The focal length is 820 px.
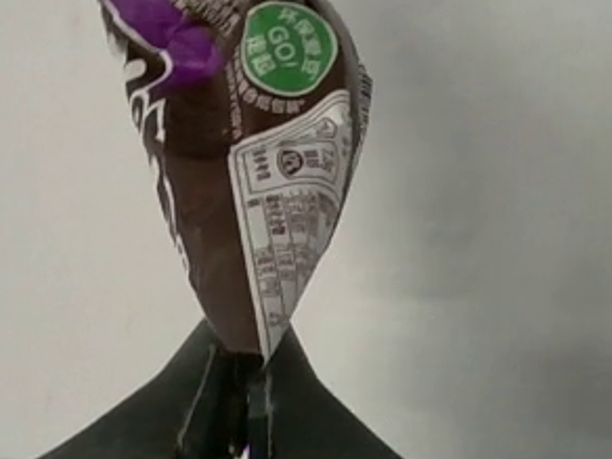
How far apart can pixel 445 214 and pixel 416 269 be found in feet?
0.048

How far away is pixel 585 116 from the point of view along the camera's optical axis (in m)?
0.167

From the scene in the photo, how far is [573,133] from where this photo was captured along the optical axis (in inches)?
6.65

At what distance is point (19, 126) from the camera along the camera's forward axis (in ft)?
1.170

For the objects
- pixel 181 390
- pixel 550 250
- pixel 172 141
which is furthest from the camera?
pixel 550 250

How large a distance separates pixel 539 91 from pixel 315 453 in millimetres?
118

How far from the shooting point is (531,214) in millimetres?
174

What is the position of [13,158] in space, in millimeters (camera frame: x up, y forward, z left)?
(31, 357, 128)

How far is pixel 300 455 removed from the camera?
0.263 feet

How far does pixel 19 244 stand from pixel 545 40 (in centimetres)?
24.5

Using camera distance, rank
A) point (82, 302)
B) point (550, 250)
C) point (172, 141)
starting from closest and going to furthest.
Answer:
1. point (172, 141)
2. point (550, 250)
3. point (82, 302)

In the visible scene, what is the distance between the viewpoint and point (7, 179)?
360mm

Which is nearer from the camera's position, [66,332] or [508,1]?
[508,1]

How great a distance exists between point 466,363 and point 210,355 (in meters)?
0.084

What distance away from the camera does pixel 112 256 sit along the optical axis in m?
0.290

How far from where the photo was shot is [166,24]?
12.5cm

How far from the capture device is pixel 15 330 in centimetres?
33.9

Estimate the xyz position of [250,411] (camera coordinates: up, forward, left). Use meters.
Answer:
(-0.021, 0.096, 0.007)

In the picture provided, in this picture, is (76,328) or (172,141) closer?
(172,141)

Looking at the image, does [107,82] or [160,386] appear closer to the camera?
[160,386]

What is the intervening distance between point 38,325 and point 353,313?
0.554 feet

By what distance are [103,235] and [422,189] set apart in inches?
5.65

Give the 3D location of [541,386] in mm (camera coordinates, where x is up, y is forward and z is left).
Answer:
(-32, 168, -48)
